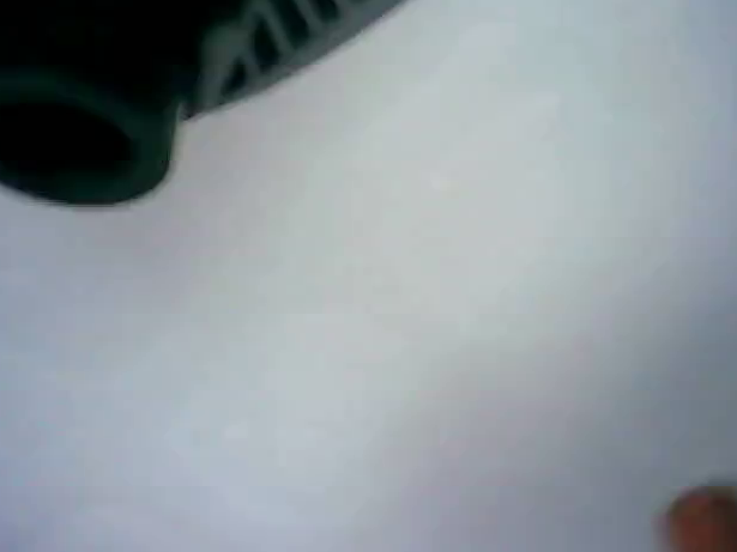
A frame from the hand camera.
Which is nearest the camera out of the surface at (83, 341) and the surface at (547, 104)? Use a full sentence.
Between the surface at (83, 341) and the surface at (547, 104), the one that comes first in depth is the surface at (547, 104).
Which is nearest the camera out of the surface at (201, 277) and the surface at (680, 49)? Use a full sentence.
Between the surface at (201, 277) and the surface at (680, 49), the one that comes first in depth is the surface at (680, 49).
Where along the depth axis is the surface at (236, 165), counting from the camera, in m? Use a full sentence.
From the lens, the surface at (236, 165) is about 0.117 m away.
